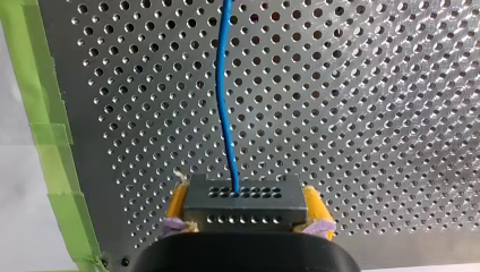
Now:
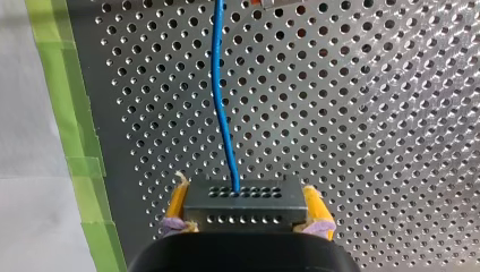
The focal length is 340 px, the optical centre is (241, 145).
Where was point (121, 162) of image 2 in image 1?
[89, 129]
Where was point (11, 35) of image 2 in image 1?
out of view
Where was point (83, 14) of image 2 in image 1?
out of view
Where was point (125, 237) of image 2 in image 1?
[94, 209]
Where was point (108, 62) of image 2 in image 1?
[73, 21]
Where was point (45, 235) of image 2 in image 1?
[10, 208]
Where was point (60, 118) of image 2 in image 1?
[22, 81]
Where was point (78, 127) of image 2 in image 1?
[42, 91]
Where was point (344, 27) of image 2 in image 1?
out of view
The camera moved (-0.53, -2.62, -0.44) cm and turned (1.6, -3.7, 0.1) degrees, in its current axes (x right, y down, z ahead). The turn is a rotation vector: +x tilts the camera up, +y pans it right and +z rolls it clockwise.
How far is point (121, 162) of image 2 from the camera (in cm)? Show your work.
In image 1: (89, 129)
Lens distortion: small
Without the rotation = (89, 129) rotated by (-1.6, 3.7, -0.1) degrees = (115, 139)
Disparity in y = 139 − 162 = -23 px
Pixels from centre = 139 − 145 = -6 px
Depth = (focal length × move down − pixels from centre × move ahead) ÷ disparity = (340 × (-2.62) − (-6) × (-0.44)) ÷ (-23) = (-890.8 − 2.64) ÷ (-23) = -893.44 ÷ (-23) = 38.8 cm
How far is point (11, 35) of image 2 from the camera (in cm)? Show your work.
In image 1: out of view, so can't triangulate
Depth ≈ 34.2 cm
